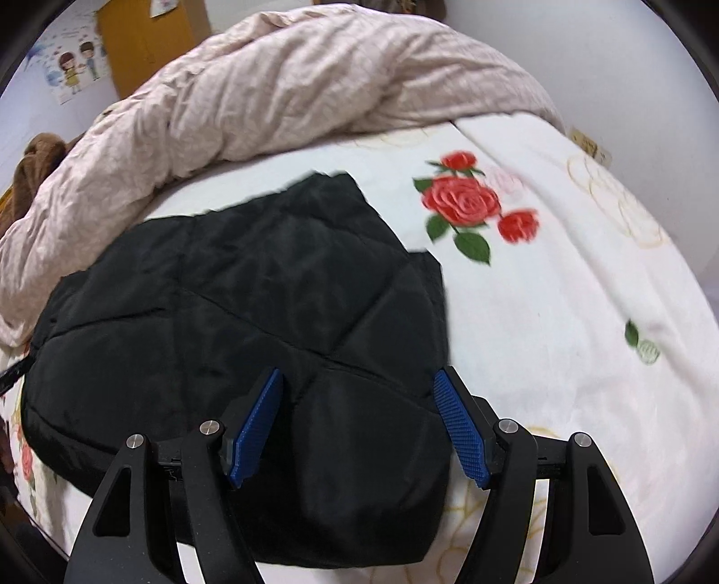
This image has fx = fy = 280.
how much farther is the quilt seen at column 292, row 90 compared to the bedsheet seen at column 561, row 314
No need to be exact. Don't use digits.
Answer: Sixteen centimetres.
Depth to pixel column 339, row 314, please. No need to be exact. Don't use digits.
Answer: Thirteen centimetres.
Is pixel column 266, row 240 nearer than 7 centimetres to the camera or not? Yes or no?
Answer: No.
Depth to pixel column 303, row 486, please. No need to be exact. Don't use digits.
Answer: Nine centimetres.
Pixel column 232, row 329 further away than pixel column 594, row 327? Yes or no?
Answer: No.
